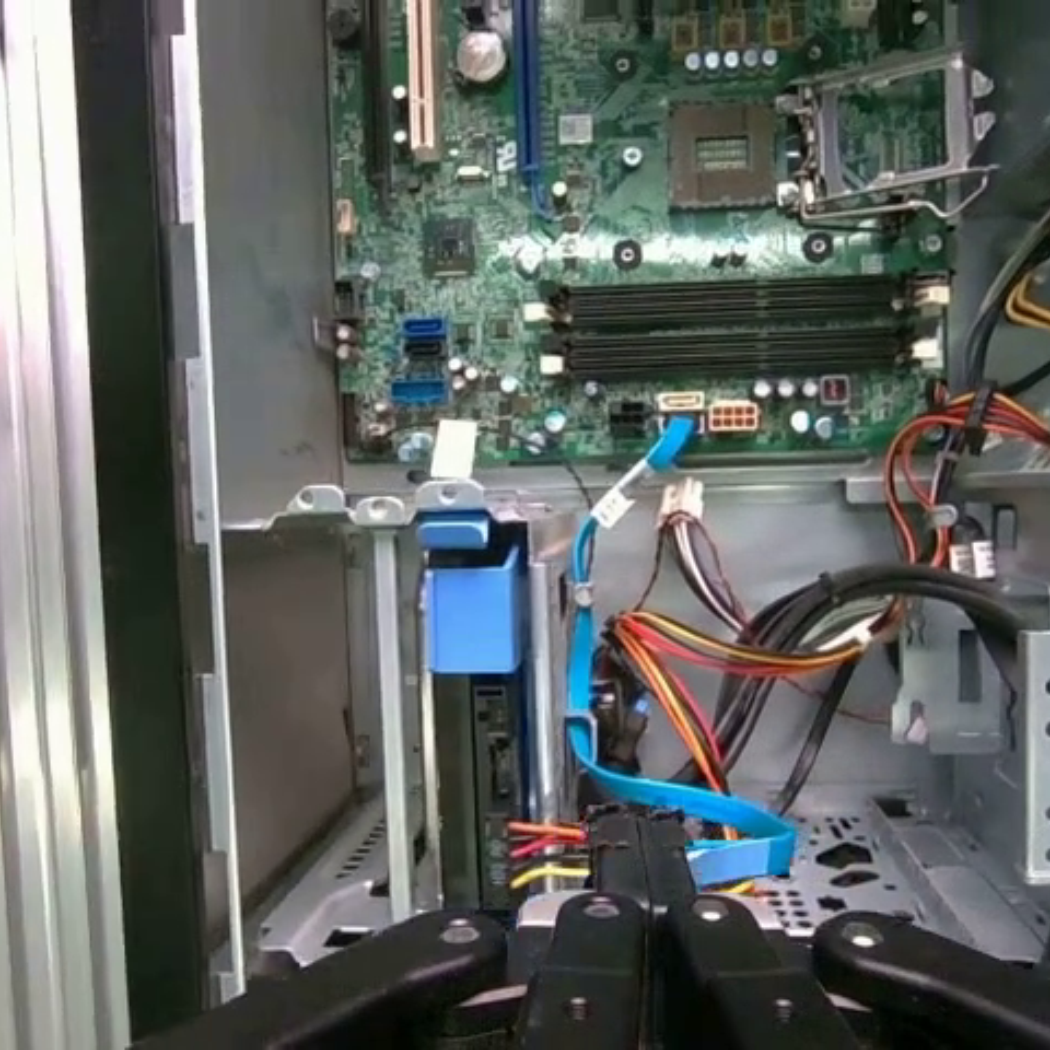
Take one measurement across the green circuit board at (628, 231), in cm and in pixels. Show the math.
True span ≈ 24.6 cm
Endpoints: (335, 231), (948, 231)
Span in pixels = 948 − 335 = 613 px
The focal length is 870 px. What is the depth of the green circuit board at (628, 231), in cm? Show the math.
Distance from the camera = focal length × true span ÷ span in pixels = 870 × 24.6 ÷ 613 = 34.9 cm
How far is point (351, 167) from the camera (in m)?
0.357
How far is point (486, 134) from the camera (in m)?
0.352
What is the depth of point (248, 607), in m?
0.279
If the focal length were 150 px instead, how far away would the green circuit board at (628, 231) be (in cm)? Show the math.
Distance from the camera = focal length × true span ÷ span in pixels = 150 × 24.6 ÷ 613 = 6.0 cm
